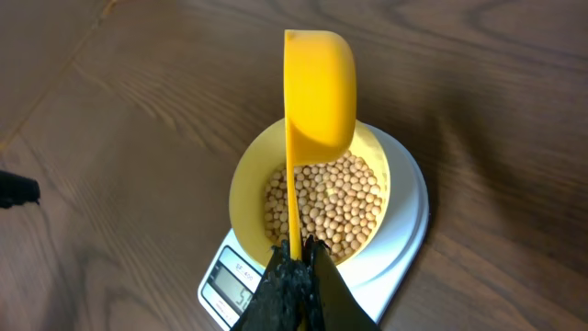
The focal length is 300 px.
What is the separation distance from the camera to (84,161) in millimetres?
501

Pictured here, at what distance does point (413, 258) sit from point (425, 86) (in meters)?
0.159

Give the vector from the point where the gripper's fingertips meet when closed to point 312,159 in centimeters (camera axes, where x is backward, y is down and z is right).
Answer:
(-3.4, -3.7, 1.0)

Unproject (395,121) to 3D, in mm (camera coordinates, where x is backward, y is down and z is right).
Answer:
(-282, -40, 99)

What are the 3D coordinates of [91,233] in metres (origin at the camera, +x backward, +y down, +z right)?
(-0.416, 0.099, -0.281)

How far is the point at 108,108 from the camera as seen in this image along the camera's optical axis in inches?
21.01

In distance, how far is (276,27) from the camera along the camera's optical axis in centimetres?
41.6

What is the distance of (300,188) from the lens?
239 millimetres

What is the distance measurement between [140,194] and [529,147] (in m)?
0.430

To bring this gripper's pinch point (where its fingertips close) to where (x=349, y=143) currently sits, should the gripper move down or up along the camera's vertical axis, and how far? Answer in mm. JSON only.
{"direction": "up", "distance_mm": 44}

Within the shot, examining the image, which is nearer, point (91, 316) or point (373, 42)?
point (373, 42)

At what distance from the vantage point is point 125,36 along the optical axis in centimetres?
62.4

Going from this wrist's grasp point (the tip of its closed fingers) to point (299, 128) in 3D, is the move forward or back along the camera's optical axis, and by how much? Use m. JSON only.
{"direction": "forward", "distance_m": 0.024}

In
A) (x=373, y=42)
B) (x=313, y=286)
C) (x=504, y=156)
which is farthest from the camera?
(x=373, y=42)

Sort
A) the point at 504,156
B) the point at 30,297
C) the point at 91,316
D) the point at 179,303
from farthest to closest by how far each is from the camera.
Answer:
the point at 30,297 → the point at 91,316 → the point at 179,303 → the point at 504,156

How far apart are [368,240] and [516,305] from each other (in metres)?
0.118

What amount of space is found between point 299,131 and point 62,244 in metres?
0.486

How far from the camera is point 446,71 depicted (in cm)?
27.9

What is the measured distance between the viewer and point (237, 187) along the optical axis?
232 millimetres

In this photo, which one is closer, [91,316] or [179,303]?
[179,303]

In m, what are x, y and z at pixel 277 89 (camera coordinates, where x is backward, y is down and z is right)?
(-0.367, -0.091, -0.016)

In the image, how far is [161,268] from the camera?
33.8 centimetres

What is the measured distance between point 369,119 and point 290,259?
23.7cm

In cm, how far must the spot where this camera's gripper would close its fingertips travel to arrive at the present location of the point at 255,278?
17.9

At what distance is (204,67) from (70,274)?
0.347 m

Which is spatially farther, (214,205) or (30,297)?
(30,297)

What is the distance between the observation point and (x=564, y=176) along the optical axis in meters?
0.209
